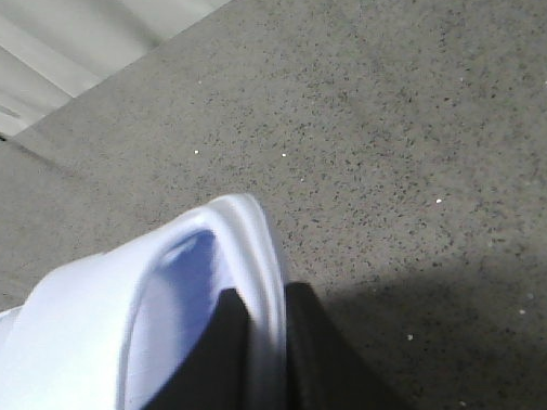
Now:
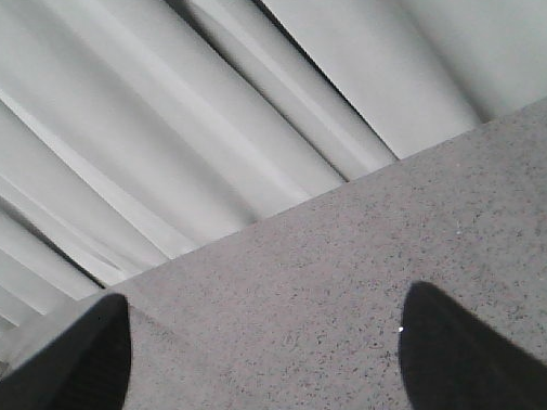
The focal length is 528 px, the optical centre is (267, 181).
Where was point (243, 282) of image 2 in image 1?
[156, 101]
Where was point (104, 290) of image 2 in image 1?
[5, 141]
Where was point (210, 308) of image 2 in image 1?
[127, 131]
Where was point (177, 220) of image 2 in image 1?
[74, 52]
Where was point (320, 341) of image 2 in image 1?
[240, 131]
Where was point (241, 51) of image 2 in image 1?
out of view
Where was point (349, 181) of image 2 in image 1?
out of view
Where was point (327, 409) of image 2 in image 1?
[253, 181]
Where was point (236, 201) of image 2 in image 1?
[136, 23]
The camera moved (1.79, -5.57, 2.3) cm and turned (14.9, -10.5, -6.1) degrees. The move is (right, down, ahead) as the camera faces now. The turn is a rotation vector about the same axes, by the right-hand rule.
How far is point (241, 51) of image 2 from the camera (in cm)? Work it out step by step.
Same point in image 1: out of view, so can't triangulate
Estimated depth ~ 57.9 cm
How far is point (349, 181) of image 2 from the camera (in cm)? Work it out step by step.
Same point in image 1: out of view, so can't triangulate
Estimated depth ~ 64.4 cm
